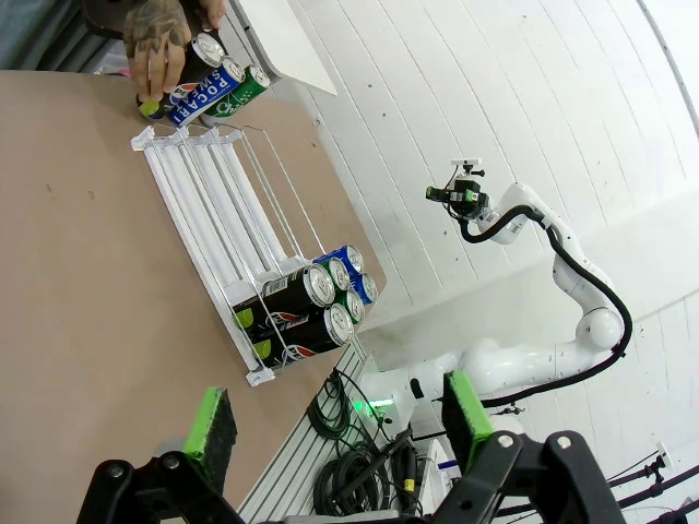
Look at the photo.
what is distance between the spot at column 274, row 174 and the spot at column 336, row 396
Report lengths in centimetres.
approx. 55.6 cm
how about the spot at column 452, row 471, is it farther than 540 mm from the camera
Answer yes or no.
yes
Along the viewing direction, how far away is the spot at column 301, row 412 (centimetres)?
approx. 59.4 cm
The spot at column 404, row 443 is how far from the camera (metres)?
approx. 1.145 m
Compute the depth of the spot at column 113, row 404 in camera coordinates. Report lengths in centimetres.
approx. 32.8 cm
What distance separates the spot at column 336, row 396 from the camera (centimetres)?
approx. 95.7 cm
